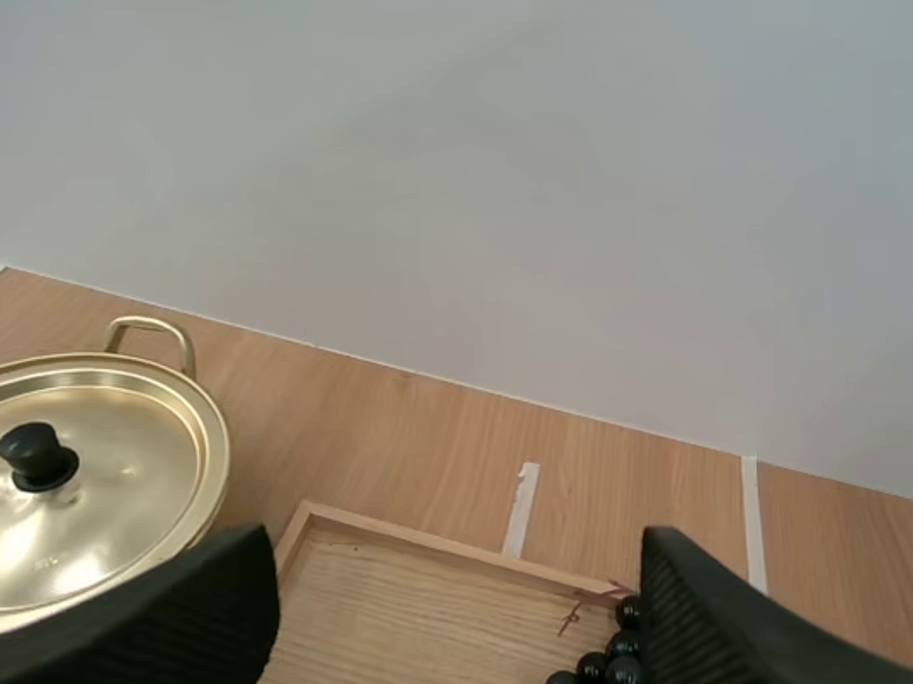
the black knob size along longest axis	3 centimeters
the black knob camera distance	30 centimeters
